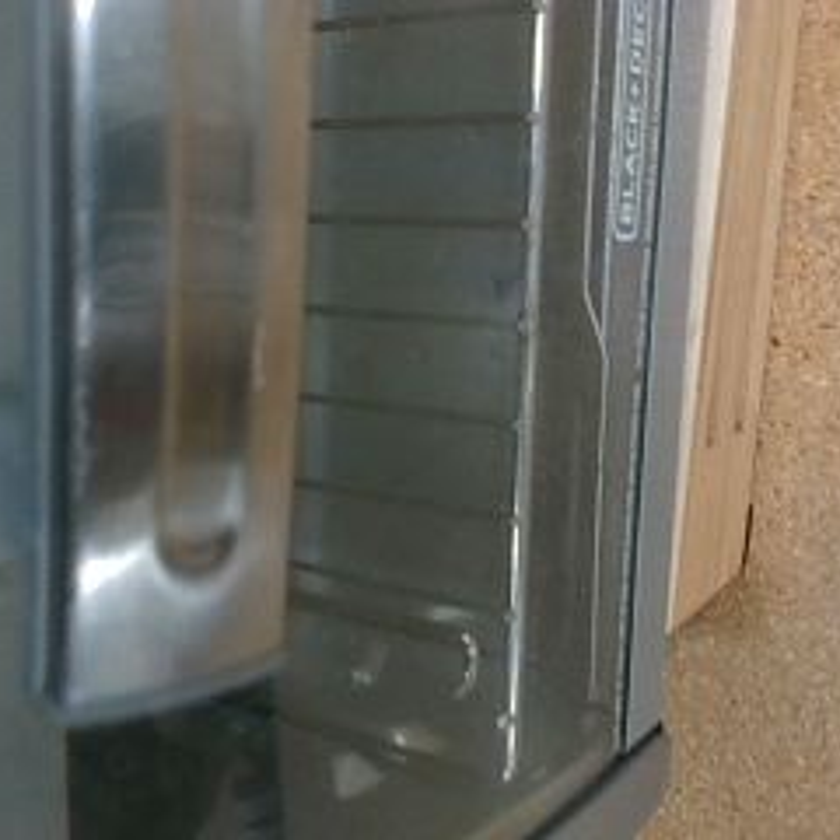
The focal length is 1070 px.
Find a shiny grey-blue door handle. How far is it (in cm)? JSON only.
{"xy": [169, 358], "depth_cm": 7.9}
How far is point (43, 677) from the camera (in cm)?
8.3
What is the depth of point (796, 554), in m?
0.30
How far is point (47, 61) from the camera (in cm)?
7.4
